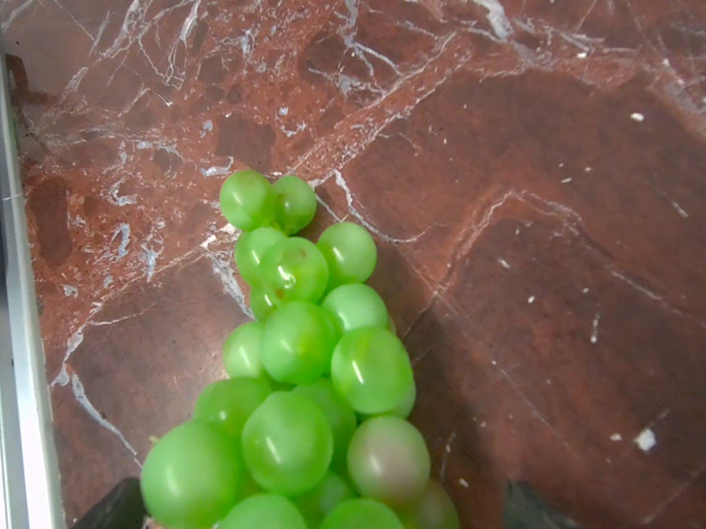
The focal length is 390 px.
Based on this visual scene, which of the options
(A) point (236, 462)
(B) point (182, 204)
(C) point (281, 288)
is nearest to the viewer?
(A) point (236, 462)

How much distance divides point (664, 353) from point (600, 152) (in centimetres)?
6.4

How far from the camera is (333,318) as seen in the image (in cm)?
10.0

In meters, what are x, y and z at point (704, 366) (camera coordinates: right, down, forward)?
(0.095, 0.026, 0.116)

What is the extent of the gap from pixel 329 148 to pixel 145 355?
0.108 m

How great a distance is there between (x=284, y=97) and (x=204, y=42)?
0.065 meters

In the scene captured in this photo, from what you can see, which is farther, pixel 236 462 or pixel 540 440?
pixel 540 440

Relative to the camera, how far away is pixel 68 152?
0.196 m

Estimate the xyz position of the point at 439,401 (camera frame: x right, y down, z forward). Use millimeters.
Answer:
(26, 40, 124)

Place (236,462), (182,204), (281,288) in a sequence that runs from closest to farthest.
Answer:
(236,462) → (281,288) → (182,204)

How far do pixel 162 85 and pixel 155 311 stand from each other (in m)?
0.116

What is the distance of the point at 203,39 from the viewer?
20.3cm

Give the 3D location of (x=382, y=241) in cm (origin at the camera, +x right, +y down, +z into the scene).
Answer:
(1.0, -0.8, 14.6)

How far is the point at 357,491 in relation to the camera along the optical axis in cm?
8.4

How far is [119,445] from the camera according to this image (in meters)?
0.137

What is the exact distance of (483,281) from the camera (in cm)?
13.4

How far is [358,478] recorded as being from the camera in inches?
3.23

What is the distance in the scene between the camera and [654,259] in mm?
128

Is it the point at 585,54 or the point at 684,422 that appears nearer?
the point at 684,422

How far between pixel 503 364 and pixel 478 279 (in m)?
0.026

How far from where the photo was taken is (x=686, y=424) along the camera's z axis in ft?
0.368

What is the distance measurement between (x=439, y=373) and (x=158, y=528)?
0.106 m

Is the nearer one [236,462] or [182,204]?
[236,462]
